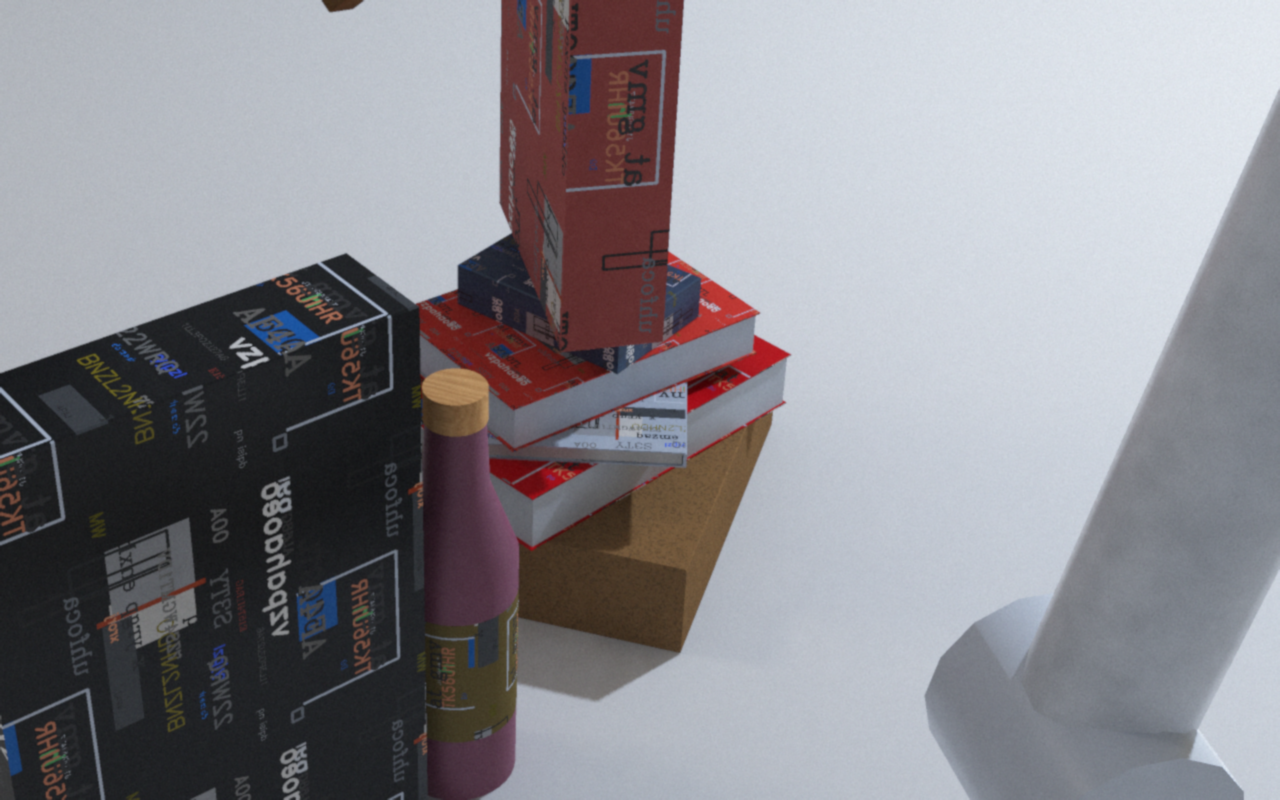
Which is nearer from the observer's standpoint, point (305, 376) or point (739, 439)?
point (305, 376)

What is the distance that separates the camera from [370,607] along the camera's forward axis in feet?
3.003

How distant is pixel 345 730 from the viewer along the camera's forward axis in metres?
0.944

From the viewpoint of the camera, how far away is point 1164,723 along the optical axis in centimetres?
83.1

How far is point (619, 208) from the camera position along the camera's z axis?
103.7cm

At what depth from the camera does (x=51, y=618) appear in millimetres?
796

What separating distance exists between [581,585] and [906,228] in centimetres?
53.3

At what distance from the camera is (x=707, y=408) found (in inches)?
46.05

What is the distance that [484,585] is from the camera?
0.952m

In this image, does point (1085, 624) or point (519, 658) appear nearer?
point (1085, 624)

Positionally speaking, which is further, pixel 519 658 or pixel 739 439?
pixel 739 439

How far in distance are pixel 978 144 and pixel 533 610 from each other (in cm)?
70.1

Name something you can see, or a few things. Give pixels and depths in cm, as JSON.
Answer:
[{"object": "bottle", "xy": [466, 595], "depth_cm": 95.1}]

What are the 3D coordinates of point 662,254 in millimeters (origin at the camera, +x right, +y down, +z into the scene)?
(12, -76, 1060)

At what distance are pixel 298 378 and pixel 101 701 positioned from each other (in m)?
0.156

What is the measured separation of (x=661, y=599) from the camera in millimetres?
1107

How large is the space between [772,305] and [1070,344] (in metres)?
0.208

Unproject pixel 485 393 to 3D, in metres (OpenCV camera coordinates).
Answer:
(-0.070, -0.003, 0.917)
